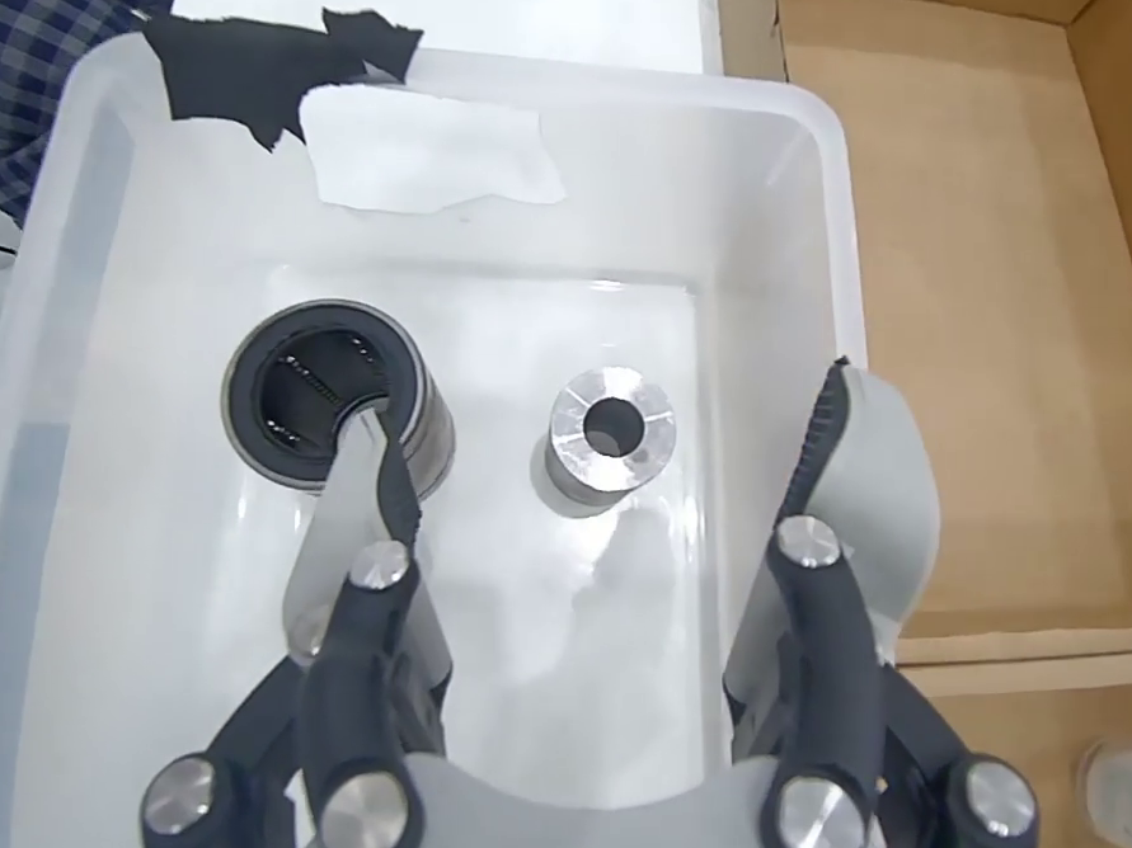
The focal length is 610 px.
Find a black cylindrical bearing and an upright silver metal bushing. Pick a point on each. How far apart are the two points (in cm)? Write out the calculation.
Black cylindrical bearing: at (285, 367), depth ~ 16.4 cm
Upright silver metal bushing: at (569, 424), depth ~ 18.2 cm
Difference in the image plane ~ 7.7 cm
Depth difference = 18.2 - 16.4 = 1.8 cm
Distance = sqrt(difference in the image plane**2 + depth difference**2) = sqrt(7.7**2 + 1.8**2) = 7.9 cm
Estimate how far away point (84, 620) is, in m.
0.159
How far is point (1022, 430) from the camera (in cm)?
25.1
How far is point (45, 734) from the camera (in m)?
0.144
